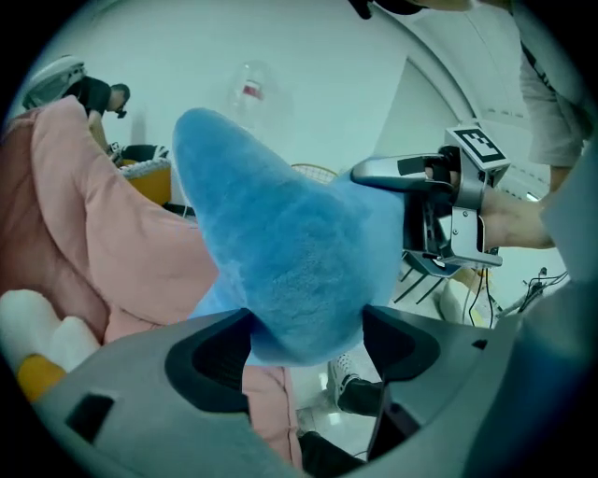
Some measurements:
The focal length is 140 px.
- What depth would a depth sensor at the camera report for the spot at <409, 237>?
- 0.165 m
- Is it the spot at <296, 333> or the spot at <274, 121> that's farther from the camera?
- the spot at <274, 121>
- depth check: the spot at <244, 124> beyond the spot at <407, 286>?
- no
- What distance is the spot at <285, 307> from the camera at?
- 0.072 m
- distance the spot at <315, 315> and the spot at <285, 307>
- 0.018 m
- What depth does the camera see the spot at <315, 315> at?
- 0.075 m
